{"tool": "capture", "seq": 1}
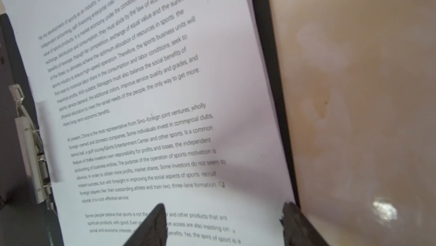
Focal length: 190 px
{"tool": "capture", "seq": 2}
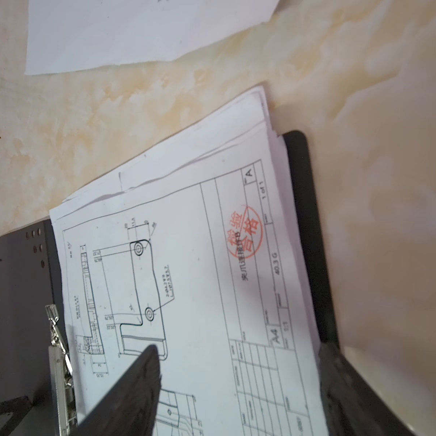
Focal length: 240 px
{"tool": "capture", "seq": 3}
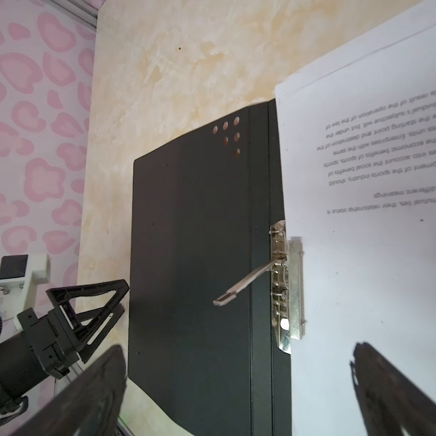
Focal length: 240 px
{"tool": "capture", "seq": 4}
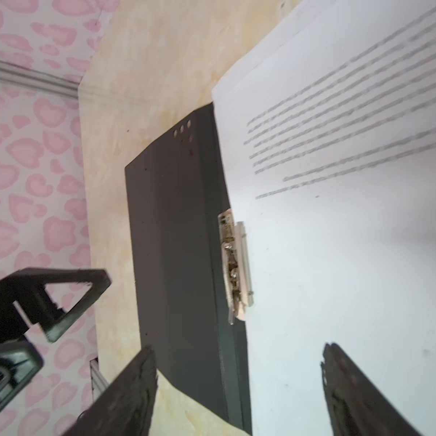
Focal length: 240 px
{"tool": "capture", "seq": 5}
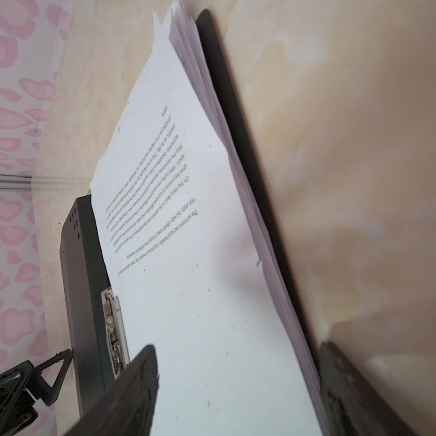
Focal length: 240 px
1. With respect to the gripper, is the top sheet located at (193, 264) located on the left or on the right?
Left.
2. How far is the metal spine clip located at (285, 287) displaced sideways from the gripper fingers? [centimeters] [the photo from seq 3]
Right: 3.9 cm.
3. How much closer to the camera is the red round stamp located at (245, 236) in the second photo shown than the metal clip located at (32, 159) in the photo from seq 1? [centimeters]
4.2 cm.
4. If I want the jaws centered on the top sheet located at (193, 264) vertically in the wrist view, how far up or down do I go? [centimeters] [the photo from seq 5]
Up: 0.2 cm.
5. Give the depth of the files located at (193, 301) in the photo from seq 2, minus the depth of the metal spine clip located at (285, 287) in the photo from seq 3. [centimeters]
-5.5 cm.
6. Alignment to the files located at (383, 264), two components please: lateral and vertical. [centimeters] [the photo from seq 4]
Right: 8.3 cm and up: 0.3 cm.
